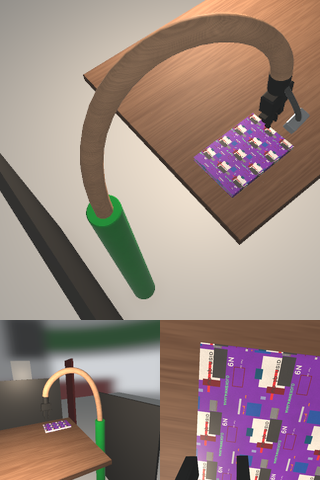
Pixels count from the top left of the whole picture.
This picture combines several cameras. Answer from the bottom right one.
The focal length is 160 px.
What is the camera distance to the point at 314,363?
0.132 meters

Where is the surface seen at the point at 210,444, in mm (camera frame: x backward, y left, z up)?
(-160, 30, -44)

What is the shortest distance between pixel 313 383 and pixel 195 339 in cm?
10.8

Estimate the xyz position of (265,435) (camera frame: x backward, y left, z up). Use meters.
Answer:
(-0.154, -0.024, -0.033)

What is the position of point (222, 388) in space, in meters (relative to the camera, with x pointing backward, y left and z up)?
(-0.141, 0.016, 0.010)

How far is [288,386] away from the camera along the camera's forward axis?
0.453ft

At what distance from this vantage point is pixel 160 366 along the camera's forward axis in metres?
0.152

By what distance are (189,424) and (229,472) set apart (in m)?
0.066

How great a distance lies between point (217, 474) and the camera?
0.171 m

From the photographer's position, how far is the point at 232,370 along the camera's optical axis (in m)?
0.136

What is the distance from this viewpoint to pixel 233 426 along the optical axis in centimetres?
15.2

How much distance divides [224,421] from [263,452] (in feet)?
0.164

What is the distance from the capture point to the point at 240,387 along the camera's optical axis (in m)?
0.140

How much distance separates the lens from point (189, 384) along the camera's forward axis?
0.156m

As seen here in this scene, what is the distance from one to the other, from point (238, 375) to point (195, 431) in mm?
80

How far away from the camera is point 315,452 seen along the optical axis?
15.8 centimetres
